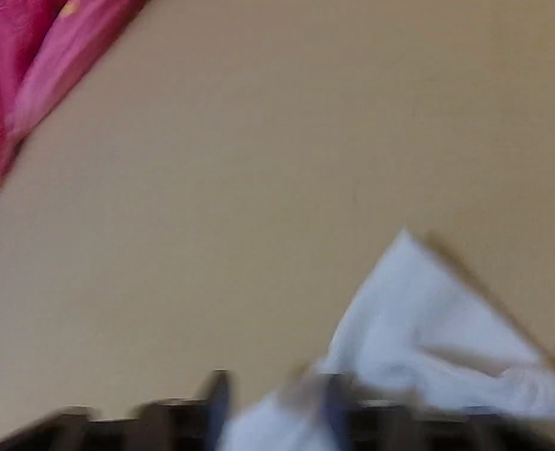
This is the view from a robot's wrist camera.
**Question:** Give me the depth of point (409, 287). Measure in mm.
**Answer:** 143mm

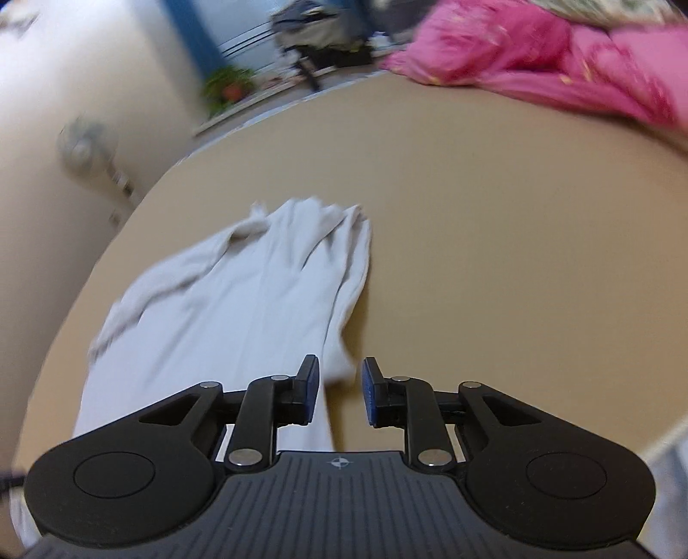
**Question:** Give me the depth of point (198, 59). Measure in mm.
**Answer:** 1870mm

